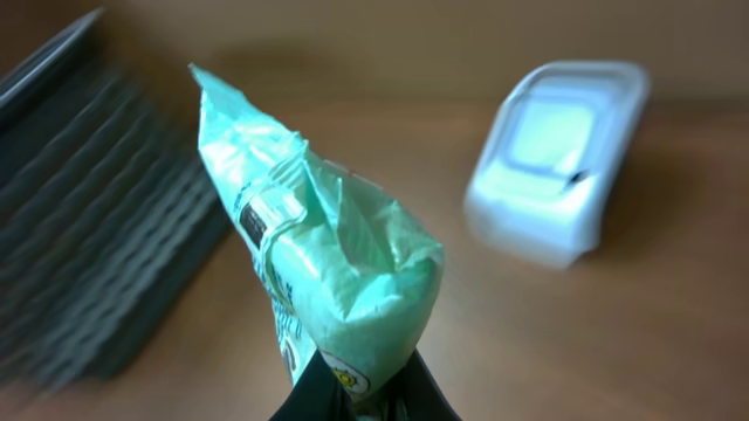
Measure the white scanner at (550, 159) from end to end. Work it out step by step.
Actual size ≈ 15.9 cm
Edge pixels: (519, 255), (584, 61)
Size in pixels = √((584 − 519)² + (255 − 61)²) = 205 px
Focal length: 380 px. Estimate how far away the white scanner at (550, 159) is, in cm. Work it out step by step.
Depth = focal length × actual size / size in pixels = 380 × 15.9 / 205 = 29.5 cm
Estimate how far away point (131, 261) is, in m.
0.465
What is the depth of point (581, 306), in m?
0.276
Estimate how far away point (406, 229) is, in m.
0.074
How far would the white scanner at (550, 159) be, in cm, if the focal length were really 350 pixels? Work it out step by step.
Depth = focal length × actual size / size in pixels = 350 × 15.9 / 205 = 27.1 cm
